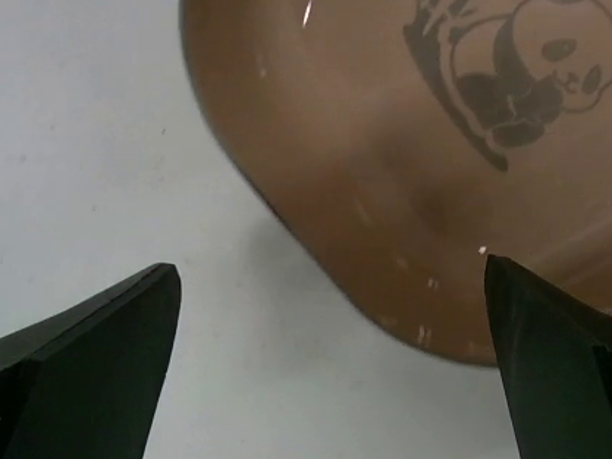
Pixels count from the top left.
the tan plate located at 510,62 depth:
6.0 inches.
the point at 448,46 distance to camera:
6.0 inches.
the point at 487,251 camera distance:
6.9 inches.
